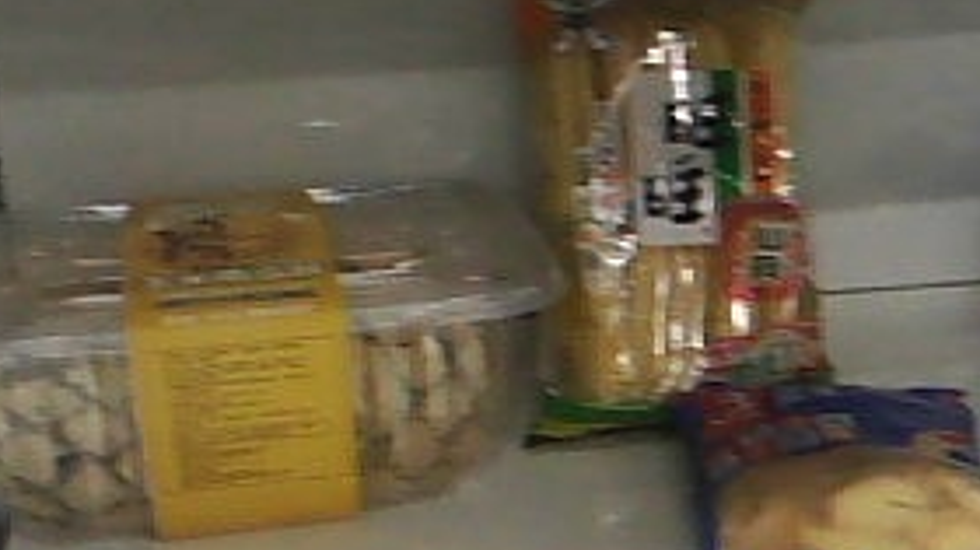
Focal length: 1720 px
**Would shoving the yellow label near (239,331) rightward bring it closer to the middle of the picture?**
yes

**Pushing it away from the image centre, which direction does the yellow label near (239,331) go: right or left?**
left

